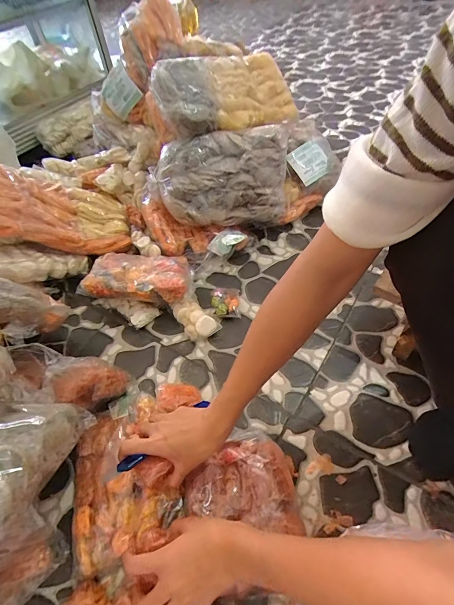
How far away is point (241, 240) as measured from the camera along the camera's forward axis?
725 millimetres

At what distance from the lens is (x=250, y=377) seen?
1.139 ft

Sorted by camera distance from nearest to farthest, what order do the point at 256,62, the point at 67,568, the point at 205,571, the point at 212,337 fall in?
the point at 205,571 < the point at 67,568 < the point at 212,337 < the point at 256,62

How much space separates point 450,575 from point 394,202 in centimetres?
22.4

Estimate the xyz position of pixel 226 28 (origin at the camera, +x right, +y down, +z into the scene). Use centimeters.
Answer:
(-0.4, -126.2, 154.7)

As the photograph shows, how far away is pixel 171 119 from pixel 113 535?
0.676 m

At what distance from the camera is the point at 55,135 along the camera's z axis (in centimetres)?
94.8

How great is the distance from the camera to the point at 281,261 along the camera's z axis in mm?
732

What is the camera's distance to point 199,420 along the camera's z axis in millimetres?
397

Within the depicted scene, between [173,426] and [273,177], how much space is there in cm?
52.8

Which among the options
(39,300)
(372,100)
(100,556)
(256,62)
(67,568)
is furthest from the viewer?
(372,100)

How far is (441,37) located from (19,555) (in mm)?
624

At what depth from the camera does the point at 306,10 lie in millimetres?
1661

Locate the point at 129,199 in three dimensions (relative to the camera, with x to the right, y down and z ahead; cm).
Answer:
(-24.0, -25.5, 82.8)

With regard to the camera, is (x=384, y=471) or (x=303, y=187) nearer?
(x=384, y=471)

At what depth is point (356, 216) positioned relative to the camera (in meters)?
0.244

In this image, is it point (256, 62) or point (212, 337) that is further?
point (256, 62)

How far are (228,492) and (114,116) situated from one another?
2.785 feet

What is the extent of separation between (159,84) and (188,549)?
2.322 feet

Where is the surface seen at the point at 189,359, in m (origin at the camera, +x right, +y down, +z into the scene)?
(-0.067, 0.102, 0.605)

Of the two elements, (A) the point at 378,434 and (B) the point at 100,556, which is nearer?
(B) the point at 100,556

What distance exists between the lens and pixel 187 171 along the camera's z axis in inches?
26.47

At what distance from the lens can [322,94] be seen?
1163 millimetres
